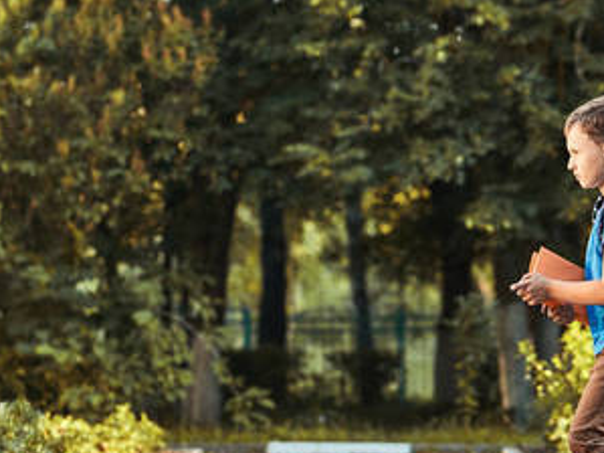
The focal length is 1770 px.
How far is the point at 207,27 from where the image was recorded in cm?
1994

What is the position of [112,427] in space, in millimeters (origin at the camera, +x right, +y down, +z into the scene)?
(-1819, 1925, 16959)

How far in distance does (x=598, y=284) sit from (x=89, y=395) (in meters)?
12.2

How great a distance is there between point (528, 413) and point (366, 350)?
686 centimetres

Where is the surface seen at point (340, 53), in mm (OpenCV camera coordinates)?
(452, -2032, 20750)

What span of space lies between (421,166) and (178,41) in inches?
130

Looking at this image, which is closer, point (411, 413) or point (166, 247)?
point (166, 247)

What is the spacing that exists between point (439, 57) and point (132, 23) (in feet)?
11.5

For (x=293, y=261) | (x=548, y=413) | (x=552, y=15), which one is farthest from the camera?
(x=293, y=261)

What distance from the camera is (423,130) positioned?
2062 cm

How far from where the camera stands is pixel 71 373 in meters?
19.1

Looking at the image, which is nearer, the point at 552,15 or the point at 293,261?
the point at 552,15

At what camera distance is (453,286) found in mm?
28125

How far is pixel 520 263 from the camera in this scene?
74.7ft

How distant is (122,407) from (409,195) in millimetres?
6332

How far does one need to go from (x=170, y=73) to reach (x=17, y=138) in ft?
6.46

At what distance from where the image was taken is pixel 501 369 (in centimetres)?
2347

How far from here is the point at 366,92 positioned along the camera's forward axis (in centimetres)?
2037

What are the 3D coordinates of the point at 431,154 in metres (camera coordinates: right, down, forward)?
(1.46, -0.81, 19.99)

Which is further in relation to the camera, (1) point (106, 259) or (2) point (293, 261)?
(2) point (293, 261)

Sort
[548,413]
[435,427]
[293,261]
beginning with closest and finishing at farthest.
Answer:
1. [548,413]
2. [435,427]
3. [293,261]

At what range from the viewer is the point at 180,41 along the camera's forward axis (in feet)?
63.9

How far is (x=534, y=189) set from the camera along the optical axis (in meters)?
21.3
